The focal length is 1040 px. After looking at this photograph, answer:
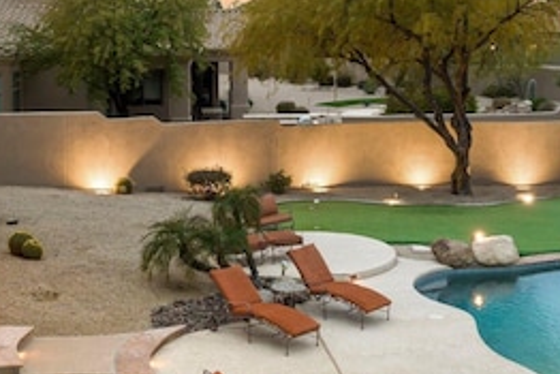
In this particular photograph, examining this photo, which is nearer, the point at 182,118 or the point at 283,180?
the point at 283,180

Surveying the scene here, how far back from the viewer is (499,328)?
1641 cm

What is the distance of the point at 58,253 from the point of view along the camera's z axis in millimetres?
18156

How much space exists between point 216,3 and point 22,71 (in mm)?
11361

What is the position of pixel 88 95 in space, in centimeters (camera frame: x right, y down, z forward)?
(-585, -281, 3314)

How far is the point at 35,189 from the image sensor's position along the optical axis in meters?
26.1

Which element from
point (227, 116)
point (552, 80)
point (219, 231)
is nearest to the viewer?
point (219, 231)

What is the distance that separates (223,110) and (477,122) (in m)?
12.5

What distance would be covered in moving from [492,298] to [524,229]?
581 cm

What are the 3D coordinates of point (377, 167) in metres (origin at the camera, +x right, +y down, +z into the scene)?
(2.79, -0.55, 29.70)

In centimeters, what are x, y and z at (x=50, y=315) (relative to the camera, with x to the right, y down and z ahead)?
(-317, 179, 1476)

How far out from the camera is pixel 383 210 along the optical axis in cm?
2652

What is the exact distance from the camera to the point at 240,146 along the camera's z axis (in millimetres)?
28649

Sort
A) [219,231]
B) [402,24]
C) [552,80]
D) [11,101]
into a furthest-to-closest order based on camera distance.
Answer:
1. [552,80]
2. [11,101]
3. [402,24]
4. [219,231]

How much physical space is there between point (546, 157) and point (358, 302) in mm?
16210

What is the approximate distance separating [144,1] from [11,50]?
4251mm

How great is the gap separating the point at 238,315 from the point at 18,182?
1386 cm

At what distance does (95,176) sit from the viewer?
27.6m

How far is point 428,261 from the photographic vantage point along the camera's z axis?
20.4 meters

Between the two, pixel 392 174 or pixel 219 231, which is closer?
pixel 219 231

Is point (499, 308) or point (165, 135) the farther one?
point (165, 135)

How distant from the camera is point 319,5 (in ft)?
85.7

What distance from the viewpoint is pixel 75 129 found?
89.9 feet
